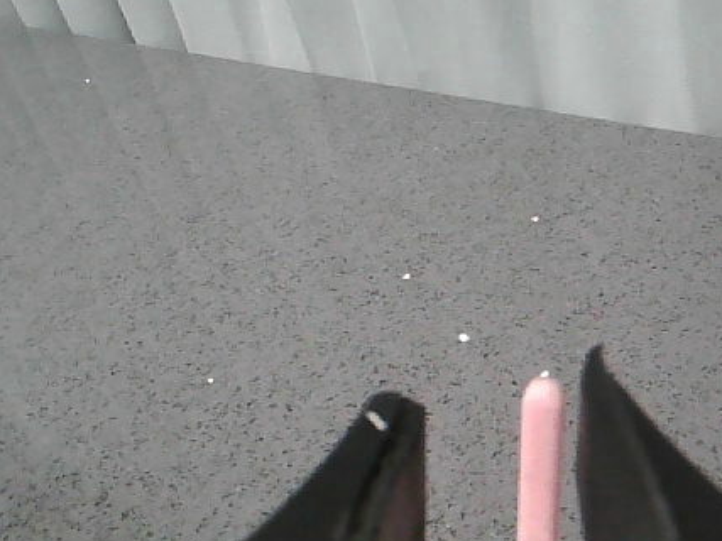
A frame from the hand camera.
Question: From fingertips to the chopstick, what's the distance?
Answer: approx. 2.6 cm

